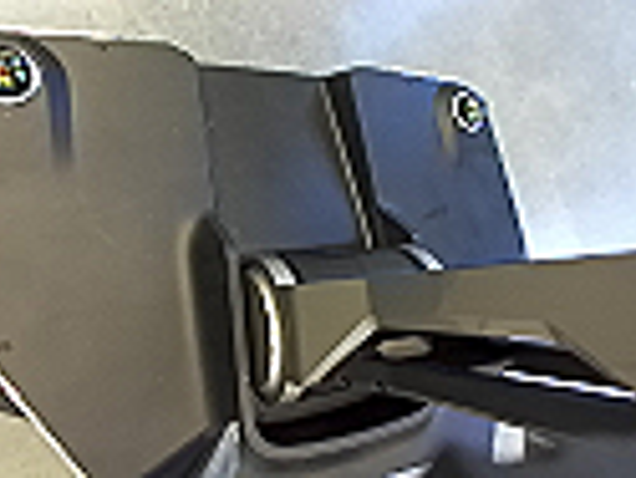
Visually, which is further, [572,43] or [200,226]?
[572,43]

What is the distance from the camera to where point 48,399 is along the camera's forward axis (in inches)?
13.77

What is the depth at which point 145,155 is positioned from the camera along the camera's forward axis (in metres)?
0.424

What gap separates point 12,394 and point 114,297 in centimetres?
10.0

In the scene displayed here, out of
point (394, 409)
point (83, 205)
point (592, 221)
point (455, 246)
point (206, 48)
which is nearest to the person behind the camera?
point (83, 205)

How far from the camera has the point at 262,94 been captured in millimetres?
560

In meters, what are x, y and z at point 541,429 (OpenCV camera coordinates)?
(0.100, 0.086, 0.211)

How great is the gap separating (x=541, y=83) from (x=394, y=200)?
2.736 ft

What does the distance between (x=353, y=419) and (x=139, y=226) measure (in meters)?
0.274

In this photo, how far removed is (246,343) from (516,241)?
41.2cm

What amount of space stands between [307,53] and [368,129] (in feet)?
1.285

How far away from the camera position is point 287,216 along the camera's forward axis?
51.7 centimetres

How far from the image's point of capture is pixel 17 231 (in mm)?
366

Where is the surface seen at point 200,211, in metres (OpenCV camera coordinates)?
(-0.110, -0.026, 0.430)

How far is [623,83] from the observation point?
1.297m

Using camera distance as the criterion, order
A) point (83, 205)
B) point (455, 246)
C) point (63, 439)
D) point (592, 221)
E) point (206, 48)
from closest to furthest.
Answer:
point (63, 439) < point (83, 205) < point (455, 246) < point (206, 48) < point (592, 221)

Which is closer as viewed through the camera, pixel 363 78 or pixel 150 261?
pixel 150 261

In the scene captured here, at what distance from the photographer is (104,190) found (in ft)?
1.315

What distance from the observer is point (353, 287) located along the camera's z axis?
11.66 inches

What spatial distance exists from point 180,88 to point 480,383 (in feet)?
1.257

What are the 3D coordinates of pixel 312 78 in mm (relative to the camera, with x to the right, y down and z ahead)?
(-7, -211, 607)

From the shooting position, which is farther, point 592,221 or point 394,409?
point 592,221

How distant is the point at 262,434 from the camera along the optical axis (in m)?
0.409
